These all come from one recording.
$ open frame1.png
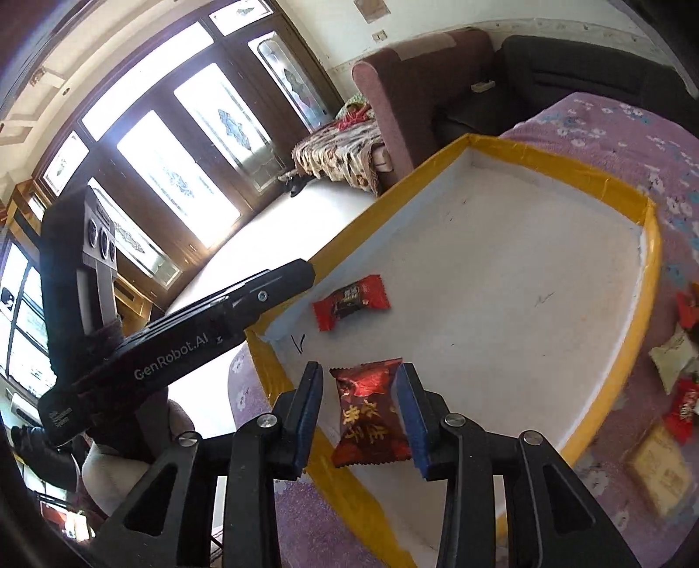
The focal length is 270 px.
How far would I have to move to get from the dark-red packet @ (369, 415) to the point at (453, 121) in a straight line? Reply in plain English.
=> Somewhere around 129.9 centimeters.
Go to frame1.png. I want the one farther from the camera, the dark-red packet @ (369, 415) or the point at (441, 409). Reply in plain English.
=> The dark-red packet @ (369, 415) is further.
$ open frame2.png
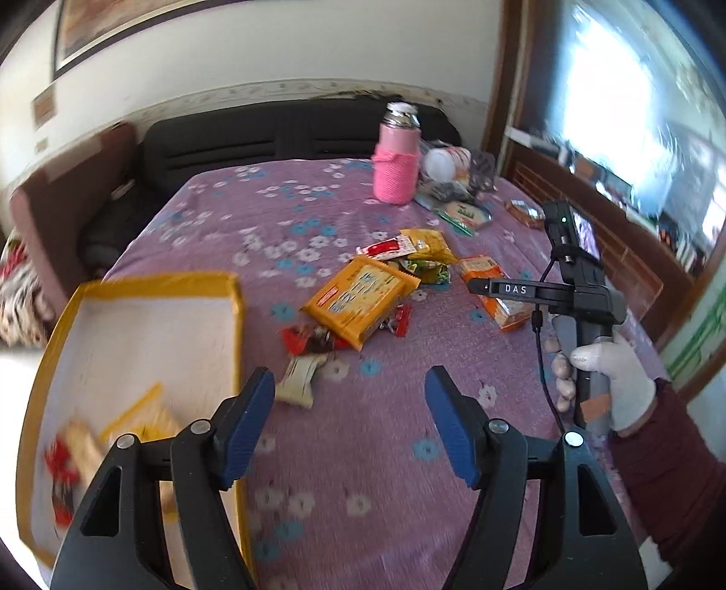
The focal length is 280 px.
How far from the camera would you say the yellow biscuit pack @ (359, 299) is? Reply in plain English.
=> The depth is 26.9 centimeters.
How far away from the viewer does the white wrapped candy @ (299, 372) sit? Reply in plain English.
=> I'd estimate 22.0 centimeters.
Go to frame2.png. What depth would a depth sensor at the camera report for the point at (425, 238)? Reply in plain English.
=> I'd estimate 36.2 centimeters.
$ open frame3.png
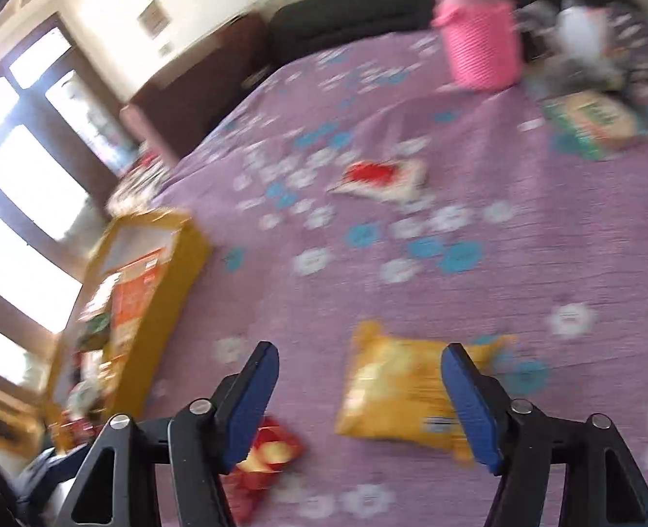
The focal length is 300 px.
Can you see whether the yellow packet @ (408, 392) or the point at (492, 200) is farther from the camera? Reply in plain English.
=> The point at (492, 200) sits farther back.
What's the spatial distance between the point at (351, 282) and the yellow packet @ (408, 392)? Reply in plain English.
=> About 9.3 centimeters, straight-line.
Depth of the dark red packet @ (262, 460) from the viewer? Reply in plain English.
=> 15.2 centimeters from the camera.
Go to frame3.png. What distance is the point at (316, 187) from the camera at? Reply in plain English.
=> Depth: 27.4 centimeters.
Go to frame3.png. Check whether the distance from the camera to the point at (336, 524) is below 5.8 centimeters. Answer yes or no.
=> No
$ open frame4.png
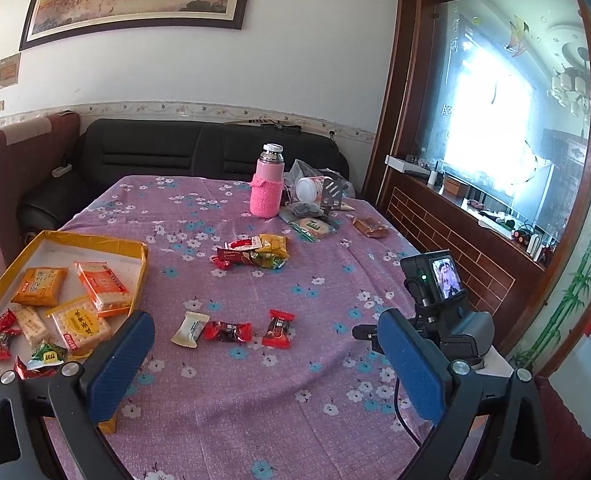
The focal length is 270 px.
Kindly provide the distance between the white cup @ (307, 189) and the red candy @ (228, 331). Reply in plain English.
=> 55.6 centimeters
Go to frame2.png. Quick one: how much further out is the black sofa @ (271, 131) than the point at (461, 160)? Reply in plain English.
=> Close to 67.2 centimeters.
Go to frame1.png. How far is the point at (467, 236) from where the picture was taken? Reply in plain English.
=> I'd estimate 21.9 centimeters.
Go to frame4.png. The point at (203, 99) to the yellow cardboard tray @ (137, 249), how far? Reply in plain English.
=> 157.4 centimeters
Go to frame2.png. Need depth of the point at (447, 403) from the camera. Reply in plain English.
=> Roughly 8.7 centimeters from the viewpoint.
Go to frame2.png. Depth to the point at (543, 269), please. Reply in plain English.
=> Around 37.5 centimeters.
